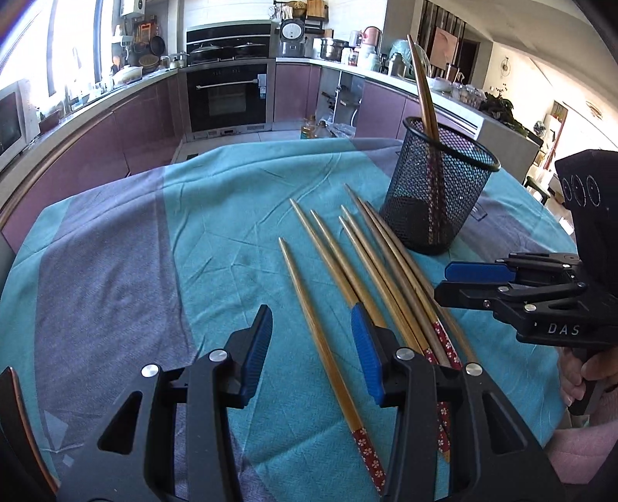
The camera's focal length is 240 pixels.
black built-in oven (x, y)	(227, 96)
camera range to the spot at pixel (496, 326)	0.5 ft
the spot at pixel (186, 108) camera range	5.9 ft
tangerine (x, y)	Not in view
